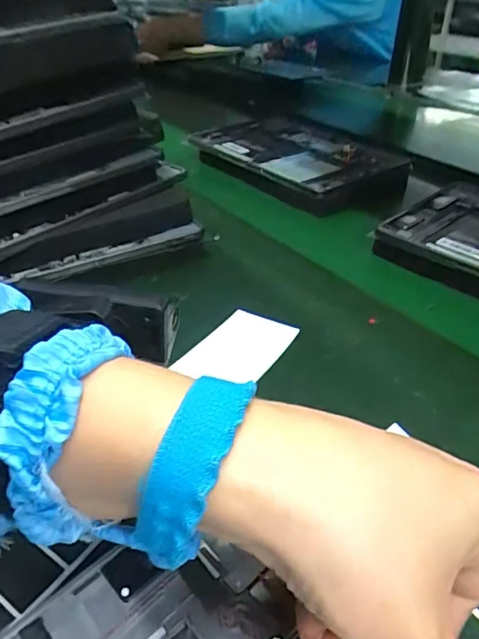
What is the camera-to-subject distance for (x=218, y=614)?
7.92 inches

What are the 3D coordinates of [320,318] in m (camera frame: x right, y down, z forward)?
(0.062, -0.001, 0.391)

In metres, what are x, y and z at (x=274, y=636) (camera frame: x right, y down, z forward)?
(0.013, 0.121, 0.193)

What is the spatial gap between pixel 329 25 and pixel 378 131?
0.578 metres

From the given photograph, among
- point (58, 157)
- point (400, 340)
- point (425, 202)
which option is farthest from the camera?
point (425, 202)

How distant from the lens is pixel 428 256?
0.450 meters

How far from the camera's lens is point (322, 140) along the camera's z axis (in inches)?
28.95

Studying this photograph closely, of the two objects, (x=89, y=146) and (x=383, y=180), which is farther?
(x=383, y=180)

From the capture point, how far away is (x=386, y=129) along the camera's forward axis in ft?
3.507

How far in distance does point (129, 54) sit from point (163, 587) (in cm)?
37.3

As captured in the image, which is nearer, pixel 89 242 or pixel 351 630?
pixel 351 630

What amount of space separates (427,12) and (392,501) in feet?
3.724

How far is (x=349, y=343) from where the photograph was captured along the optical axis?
36.9 cm

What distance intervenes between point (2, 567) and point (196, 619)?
10.9 cm

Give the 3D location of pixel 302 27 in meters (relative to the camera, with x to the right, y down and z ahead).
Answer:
(0.183, -0.841, 1.460)

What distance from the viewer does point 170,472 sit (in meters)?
0.140

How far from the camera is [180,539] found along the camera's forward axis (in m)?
0.148

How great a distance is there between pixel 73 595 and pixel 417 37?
116.8 cm

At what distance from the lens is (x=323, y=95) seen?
3.698 ft

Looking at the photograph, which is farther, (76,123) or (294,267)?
(294,267)

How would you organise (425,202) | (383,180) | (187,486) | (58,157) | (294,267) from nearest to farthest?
1. (187,486)
2. (58,157)
3. (294,267)
4. (425,202)
5. (383,180)

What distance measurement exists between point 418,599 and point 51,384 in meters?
0.122

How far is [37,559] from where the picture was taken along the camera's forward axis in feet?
0.822
